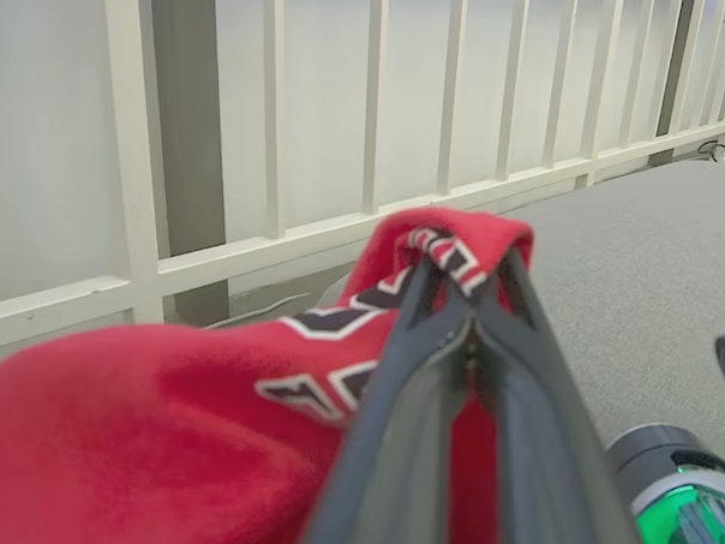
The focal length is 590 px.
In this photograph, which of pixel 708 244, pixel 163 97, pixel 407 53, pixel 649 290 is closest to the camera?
pixel 649 290

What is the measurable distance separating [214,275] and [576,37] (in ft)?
3.623

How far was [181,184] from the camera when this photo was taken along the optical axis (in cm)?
98.7

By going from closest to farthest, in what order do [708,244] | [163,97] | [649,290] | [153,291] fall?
[649,290], [708,244], [153,291], [163,97]

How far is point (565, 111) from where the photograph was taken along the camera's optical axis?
1457 millimetres

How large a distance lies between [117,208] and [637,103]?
1.605 meters

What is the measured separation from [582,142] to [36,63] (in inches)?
49.71

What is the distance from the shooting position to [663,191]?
2.928 feet

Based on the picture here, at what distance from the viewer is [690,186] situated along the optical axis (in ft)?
2.998

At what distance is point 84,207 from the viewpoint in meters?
0.961

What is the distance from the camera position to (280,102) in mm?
826

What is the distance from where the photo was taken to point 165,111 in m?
0.953

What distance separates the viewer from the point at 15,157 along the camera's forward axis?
87.6 centimetres

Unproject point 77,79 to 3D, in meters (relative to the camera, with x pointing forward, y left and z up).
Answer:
(0.886, 0.413, 0.281)

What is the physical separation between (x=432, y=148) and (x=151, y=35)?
0.597 meters

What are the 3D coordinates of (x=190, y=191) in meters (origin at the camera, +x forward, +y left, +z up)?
(1.001, 0.280, 0.134)

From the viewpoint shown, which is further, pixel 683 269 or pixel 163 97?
pixel 163 97

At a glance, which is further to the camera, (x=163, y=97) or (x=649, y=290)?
(x=163, y=97)

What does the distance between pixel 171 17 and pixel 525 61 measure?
0.786 metres

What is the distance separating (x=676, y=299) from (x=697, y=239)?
7.69 inches

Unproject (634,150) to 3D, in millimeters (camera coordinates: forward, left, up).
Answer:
(1774, -878, 389)

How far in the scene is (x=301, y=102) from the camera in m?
1.110

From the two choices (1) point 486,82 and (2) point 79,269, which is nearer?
(2) point 79,269
